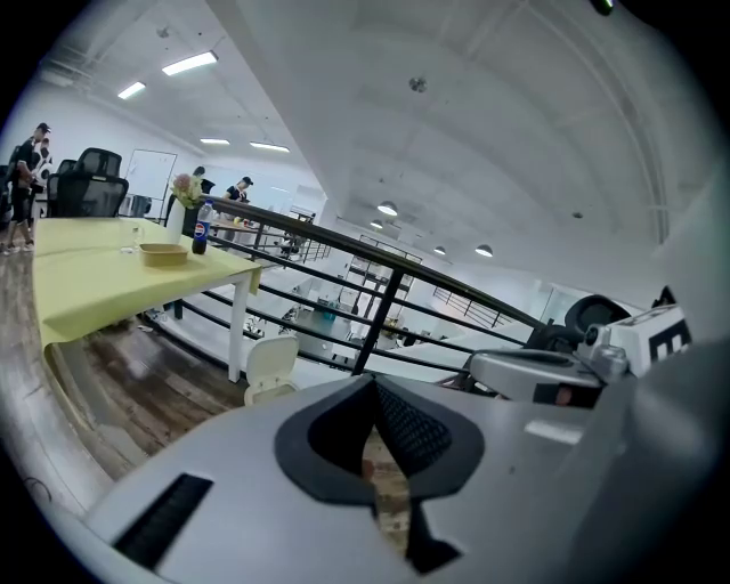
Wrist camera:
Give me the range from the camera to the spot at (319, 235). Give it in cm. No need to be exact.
83 cm

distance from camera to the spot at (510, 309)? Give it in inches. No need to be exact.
40 in

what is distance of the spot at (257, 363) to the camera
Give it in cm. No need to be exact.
49 cm

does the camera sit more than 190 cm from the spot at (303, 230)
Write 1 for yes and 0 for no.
0

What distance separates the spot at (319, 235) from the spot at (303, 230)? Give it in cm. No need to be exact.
9 cm

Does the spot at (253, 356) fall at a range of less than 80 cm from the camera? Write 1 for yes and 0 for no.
1

